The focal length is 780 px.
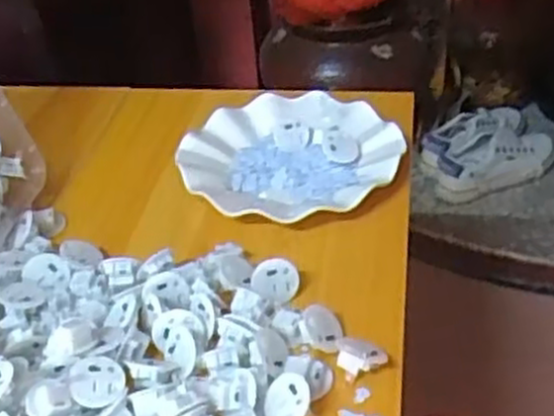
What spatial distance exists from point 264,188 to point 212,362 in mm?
204

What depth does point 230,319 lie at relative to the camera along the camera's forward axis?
19.85 inches

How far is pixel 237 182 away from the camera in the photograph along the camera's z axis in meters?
0.662

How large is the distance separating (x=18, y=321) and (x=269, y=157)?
251mm

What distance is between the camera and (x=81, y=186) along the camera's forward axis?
2.439 ft

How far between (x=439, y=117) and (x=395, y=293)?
946 millimetres

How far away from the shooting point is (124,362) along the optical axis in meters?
0.493

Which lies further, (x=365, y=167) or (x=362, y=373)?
(x=365, y=167)

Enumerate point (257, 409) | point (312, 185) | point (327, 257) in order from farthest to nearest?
point (312, 185) → point (327, 257) → point (257, 409)

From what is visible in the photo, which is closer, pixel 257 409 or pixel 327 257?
pixel 257 409

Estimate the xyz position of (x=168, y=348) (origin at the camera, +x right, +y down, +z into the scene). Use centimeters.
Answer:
(-6.9, 8.9, 51.3)

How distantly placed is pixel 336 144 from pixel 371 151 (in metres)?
0.031

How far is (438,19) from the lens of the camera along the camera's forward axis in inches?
59.11

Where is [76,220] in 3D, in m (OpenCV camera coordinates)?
(-0.191, 0.011, 0.756)

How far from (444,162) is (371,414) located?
35.28 inches

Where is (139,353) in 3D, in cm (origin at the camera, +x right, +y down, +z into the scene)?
(-8.7, 9.1, 50.6)

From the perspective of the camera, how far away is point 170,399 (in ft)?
1.487

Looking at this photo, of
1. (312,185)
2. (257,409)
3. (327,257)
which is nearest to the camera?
(257,409)

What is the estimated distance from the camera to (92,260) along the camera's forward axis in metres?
0.589

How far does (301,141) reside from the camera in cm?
69.1

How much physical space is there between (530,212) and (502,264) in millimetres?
124

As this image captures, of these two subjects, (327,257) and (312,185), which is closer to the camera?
(327,257)

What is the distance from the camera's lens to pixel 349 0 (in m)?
1.240
